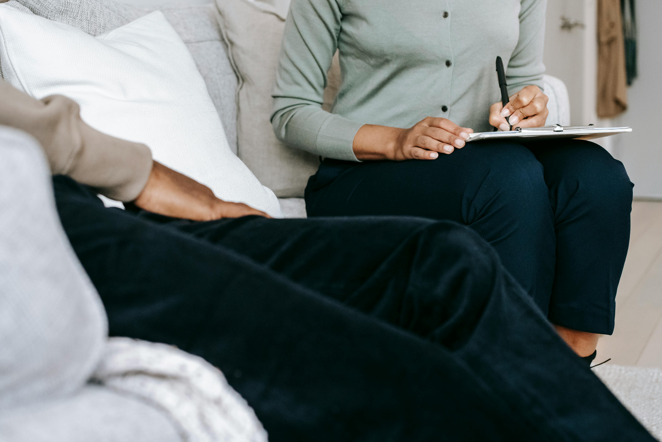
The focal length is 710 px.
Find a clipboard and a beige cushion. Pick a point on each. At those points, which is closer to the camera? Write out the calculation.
Clipboard: pixel (548, 133), depth ≈ 109.8 cm
Beige cushion: pixel (257, 92), depth ≈ 158.8 cm
Depths: 109.8 < 158.8
Closer to the camera: clipboard
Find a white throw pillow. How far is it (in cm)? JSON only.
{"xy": [132, 93], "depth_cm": 121.4}
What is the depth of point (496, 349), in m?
0.770
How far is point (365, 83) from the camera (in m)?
1.413
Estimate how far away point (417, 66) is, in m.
1.374
